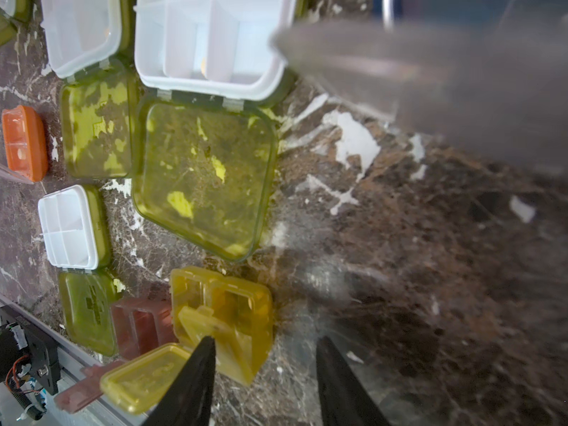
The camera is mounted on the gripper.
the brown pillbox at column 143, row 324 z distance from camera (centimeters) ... 15.5
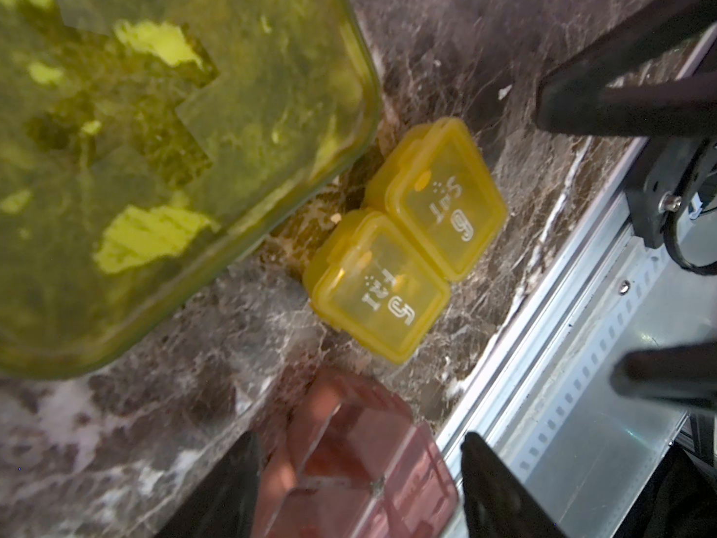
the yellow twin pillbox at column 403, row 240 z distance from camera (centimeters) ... 8.7
